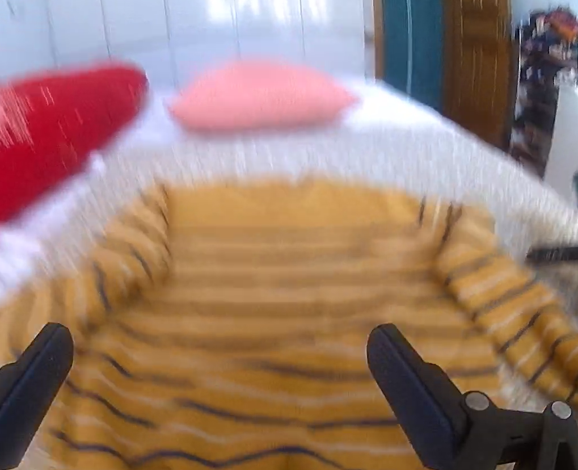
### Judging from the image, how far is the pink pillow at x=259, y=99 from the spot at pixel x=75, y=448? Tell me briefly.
Estimated: 68.7 centimeters.

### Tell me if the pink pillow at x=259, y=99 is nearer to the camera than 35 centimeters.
No

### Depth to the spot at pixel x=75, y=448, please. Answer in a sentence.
It's 15.7 centimeters away.

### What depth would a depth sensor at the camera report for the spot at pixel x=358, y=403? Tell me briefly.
22.1 centimeters, roughly.

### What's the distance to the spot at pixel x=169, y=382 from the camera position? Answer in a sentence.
It's 23.6 centimeters away.

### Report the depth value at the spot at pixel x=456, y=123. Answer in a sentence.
The spot at pixel x=456, y=123 sits about 304.0 centimeters away.

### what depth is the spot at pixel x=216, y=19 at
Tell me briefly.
Somewhere near 190.2 centimeters.

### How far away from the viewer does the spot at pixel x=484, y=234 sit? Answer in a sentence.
It's about 33.4 centimeters away.

